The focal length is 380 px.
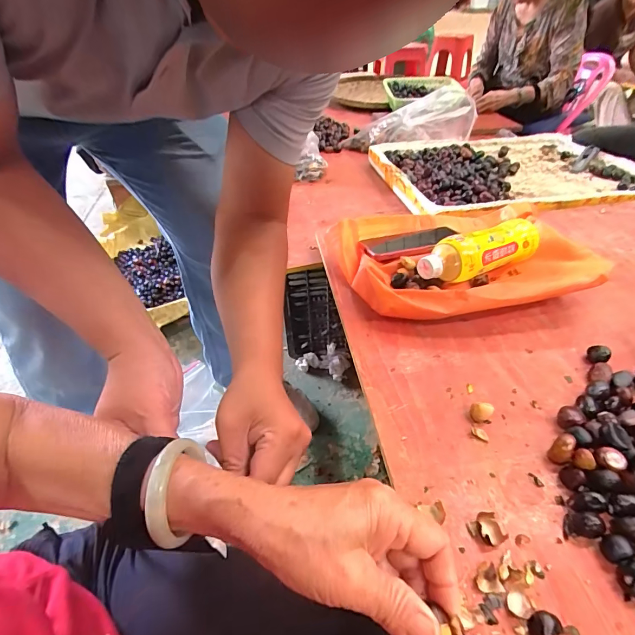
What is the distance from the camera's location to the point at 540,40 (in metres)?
1.320

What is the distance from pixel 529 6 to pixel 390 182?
99.1 centimetres

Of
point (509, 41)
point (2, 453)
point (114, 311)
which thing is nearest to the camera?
point (2, 453)

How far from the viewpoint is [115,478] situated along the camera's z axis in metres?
0.246

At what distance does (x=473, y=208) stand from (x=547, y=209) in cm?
14.8

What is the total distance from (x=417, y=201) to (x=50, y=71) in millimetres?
630

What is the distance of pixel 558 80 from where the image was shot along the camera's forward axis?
4.291ft

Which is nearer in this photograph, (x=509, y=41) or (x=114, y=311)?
(x=114, y=311)

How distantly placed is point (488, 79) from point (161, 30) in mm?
1539

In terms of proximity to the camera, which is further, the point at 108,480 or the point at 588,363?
the point at 588,363

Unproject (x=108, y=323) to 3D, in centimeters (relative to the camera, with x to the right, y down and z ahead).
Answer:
(-18.4, 0.5, 33.6)

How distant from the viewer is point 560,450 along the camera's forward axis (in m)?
0.353

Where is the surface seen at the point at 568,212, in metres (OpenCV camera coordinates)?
(0.484, -0.202, 0.737)

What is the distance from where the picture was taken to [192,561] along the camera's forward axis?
0.322 m

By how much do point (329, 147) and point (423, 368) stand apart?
87.9 centimetres

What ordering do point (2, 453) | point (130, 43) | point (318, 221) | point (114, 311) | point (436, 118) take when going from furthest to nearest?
point (436, 118) > point (318, 221) > point (114, 311) > point (130, 43) > point (2, 453)

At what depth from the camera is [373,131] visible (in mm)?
1092

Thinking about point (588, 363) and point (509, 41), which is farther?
point (509, 41)

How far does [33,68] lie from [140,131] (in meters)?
0.223

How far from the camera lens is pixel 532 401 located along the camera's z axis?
0.411 m

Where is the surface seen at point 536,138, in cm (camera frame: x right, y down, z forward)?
(60.9, -49.7, 106.1)

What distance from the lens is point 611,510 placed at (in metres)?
0.317

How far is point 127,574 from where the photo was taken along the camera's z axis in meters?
0.326
